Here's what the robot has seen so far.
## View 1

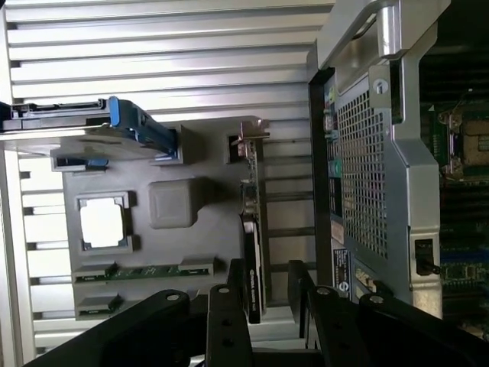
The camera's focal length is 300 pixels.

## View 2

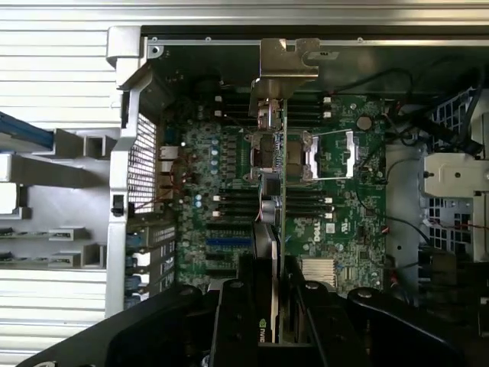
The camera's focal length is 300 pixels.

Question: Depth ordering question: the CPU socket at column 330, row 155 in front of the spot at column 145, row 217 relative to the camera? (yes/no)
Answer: No

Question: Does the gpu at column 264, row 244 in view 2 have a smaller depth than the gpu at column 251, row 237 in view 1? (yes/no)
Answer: Yes

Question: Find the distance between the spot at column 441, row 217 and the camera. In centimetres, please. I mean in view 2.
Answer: 37.5cm

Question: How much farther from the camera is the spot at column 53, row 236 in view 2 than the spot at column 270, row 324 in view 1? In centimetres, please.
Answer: 8.1cm

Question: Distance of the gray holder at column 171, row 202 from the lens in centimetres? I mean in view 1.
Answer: 18.2cm

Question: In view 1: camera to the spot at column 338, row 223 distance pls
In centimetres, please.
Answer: 28.6cm

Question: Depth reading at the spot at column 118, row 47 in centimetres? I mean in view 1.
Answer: 31.9cm

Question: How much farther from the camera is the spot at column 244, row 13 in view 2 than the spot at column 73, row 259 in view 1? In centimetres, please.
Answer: 11.3cm

